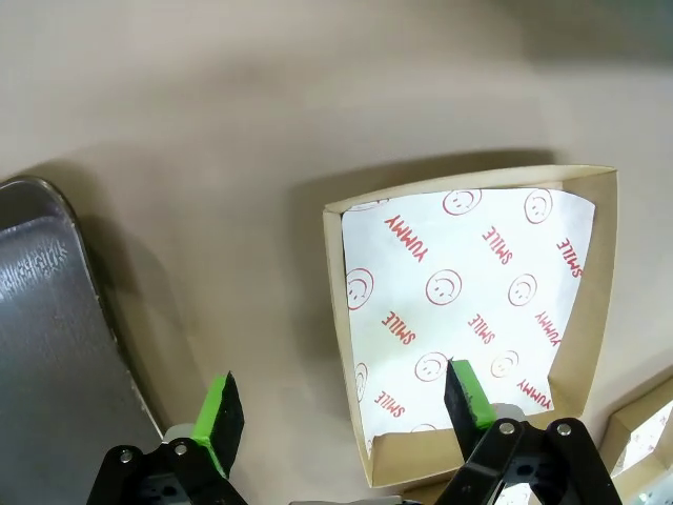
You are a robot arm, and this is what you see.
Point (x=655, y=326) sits 20.3 centimeters from the camera.
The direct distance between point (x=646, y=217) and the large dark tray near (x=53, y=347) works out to 34.6 centimeters.
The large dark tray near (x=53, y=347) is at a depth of 15.7 centimeters.
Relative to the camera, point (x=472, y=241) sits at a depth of 16.6 centimeters.
